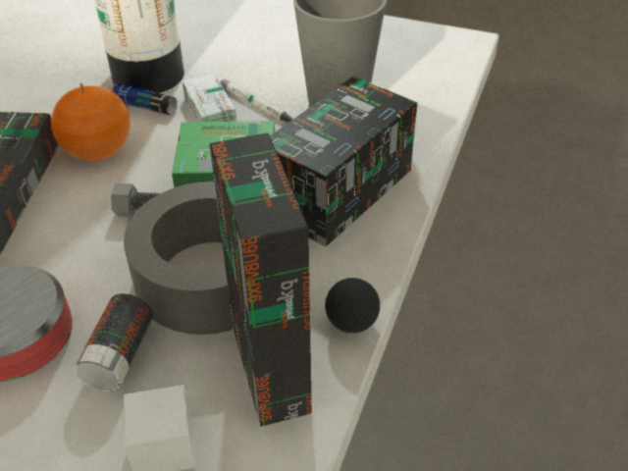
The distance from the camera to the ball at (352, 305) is 52.9 cm.
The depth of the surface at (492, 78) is 232.6 cm.
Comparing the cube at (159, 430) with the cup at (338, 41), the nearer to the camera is the cube.
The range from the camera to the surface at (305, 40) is 69.3 cm.
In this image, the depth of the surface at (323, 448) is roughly 48.8 cm.
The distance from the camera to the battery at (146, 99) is 74.8 cm.
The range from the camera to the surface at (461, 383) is 152.8 cm.
